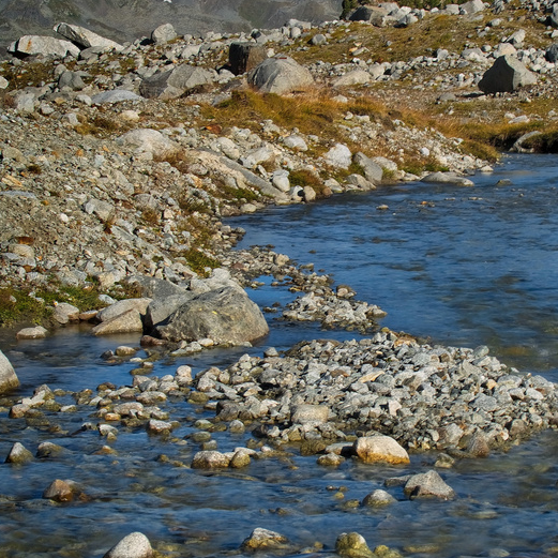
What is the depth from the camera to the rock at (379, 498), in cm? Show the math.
Edges: (363, 504), (390, 494)
True size parallel to the image plane: about 21.0 cm
Size in the image = sqrt((390 - 363)^2 + (504 - 494)^2) = 29 px
Focal length: about 950 px
Depth = focal length * true size / size in the image = 950 * 21.0 / 29 = 687.9 cm
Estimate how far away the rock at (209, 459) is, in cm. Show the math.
Edges: (192, 459), (230, 459)
True size parallel to the image plane: about 30.3 cm
Size in the image = 230 - 192 = 38 px
Depth = focal length * true size / size in the image = 950 * 30.3 / 38 = 757.5 cm
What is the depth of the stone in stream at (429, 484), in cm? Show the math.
Edges: (403, 489), (454, 491)
True size parallel to the image plane: about 37.3 cm
Size in the image = sqrt((454 - 403)^2 + (491 - 489)^2) = 51 px
Depth = focal length * true size / size in the image = 950 * 37.3 / 51 = 694.8 cm
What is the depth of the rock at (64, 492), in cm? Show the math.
Edges: (42, 492), (82, 492)
True size parallel to the image plane: about 28.4 cm
Size in the image = 82 - 42 = 40 px
Depth = focal length * true size / size in the image = 950 * 28.4 / 40 = 674.5 cm
